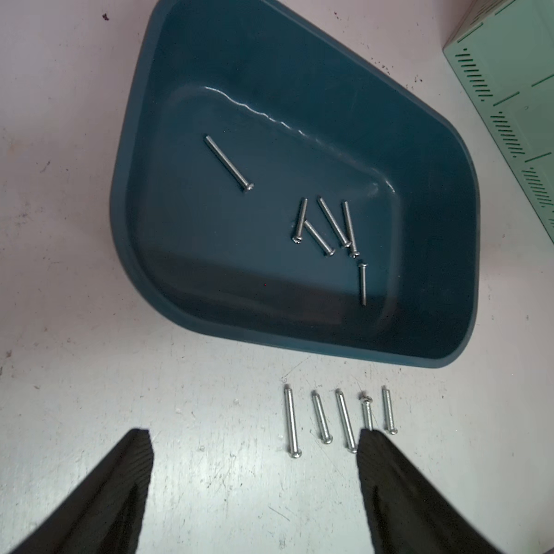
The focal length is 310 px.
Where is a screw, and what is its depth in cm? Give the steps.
Position in the image: (246, 183)
Edge pixels: (204, 138), (250, 189)
Size in the image = sqrt((250 - 204)**2 + (189 - 138)**2) = 69 px
Actual size ~ 4.3 cm
Depth = focal length * actual size / size in the image = 310 * 4.3 / 69 = 19.3 cm
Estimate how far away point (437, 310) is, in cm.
24.0
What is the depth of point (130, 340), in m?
0.177
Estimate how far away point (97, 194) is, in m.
0.175
